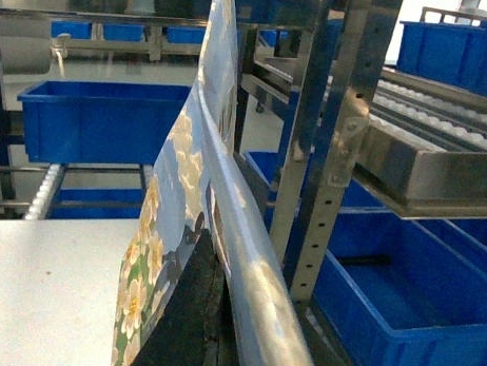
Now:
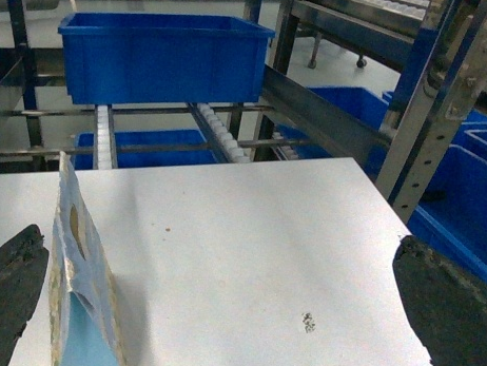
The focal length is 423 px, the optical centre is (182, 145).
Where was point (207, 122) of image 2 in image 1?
[145, 182]
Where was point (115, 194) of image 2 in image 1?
[16, 242]
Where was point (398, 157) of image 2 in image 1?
[285, 219]
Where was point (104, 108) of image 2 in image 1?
[57, 166]
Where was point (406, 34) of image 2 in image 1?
hidden
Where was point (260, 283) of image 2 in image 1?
[110, 321]
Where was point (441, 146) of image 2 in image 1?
[331, 210]
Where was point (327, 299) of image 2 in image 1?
hidden
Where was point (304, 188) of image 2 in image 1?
hidden
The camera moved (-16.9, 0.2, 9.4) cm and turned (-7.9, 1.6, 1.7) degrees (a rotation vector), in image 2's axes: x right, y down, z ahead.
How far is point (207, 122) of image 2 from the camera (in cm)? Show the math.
Match in image 1: (145, 182)
Lens distortion: small
With the camera's turn undone = (145, 182) rotated by (7.9, -1.6, -1.7) degrees = (133, 125)
Disparity in x = 133 - 207 = -74 px
Pixels from centre = 133 - 182 = -49 px
Depth = (focal length * move right - pixels from centre * move ahead) / disparity = (423 * (-16.9) - (-49) * 9.4) / (-74) = (-7148.7 - (-460.6)) / (-74) = -6688.1 / (-74) = 90.4 cm
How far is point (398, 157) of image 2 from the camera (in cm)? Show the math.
Match in image 1: (285, 219)
Lens distortion: small
With the camera's turn undone = (285, 219) rotated by (7.9, -1.6, -1.7) degrees = (272, 157)
Disparity in x = 272 - 398 = -126 px
Pixels from centre = 272 - 182 = 90 px
Depth = (focal length * move right - pixels from centre * move ahead) / disparity = (423 * (-16.9) - 90 * 9.4) / (-126) = (-7148.7 - 846) / (-126) = -7994.7 / (-126) = 63.4 cm
